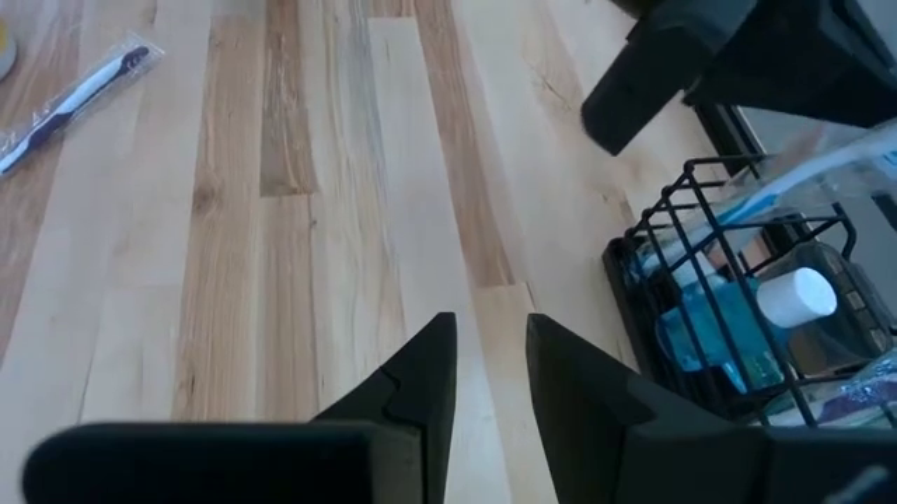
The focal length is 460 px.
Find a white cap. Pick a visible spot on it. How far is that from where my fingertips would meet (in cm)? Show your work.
Where the fingertips would meet: at (493, 330), depth ≈ 10.9 cm
White cap: at (795, 296), depth ≈ 20.0 cm
Ahead = object depth − fingertip depth = 20.0 − 10.9 = 9.1 cm
Right of the fingertips ≈ 14.4 cm
Down from the fingertips ≈ 0.1 cm
Straight-line distance = √(ahead² + right² + down²) = √(9.1² + 14.4² + 0.1²) = 17.0 cm
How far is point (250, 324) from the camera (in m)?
0.270
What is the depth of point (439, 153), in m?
0.343
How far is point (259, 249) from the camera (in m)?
0.292
